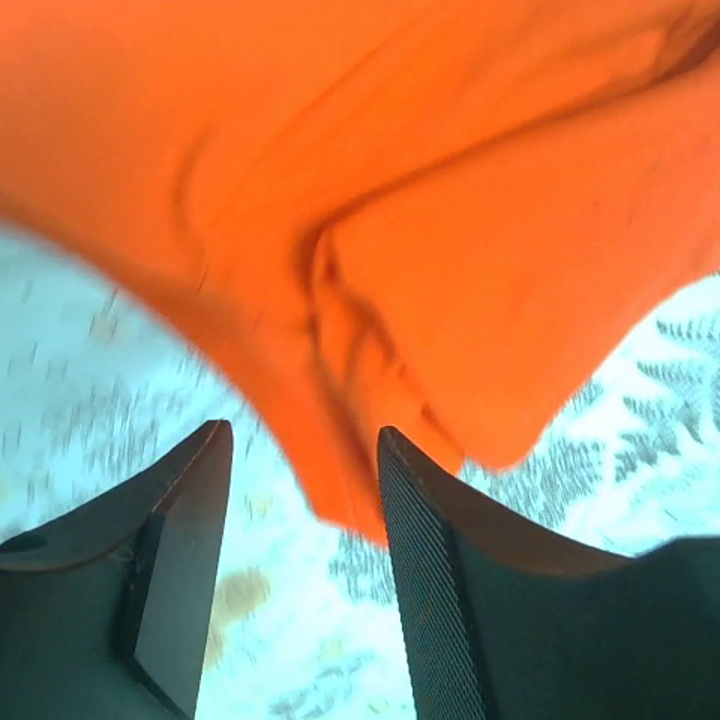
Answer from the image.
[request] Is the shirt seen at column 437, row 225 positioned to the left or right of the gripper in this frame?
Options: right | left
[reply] right
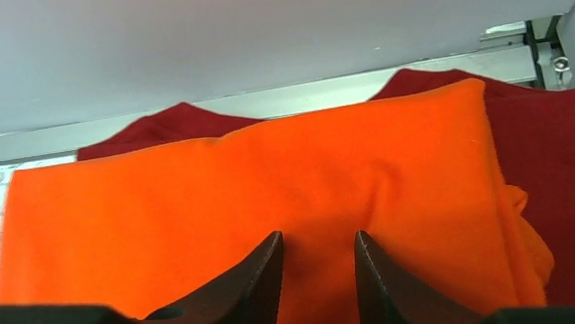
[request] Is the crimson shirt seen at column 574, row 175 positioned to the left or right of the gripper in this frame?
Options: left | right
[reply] right
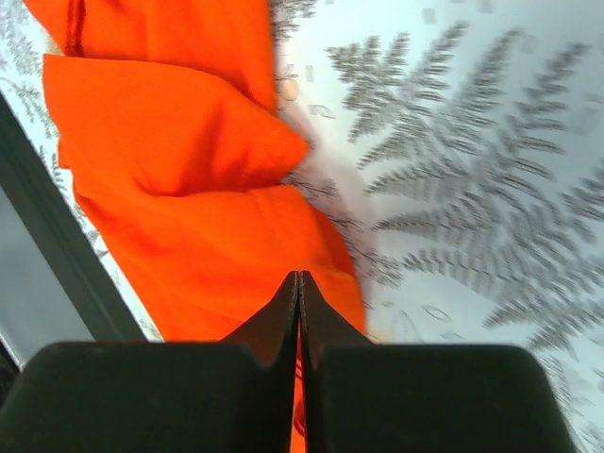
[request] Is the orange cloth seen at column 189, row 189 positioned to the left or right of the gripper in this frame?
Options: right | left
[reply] left
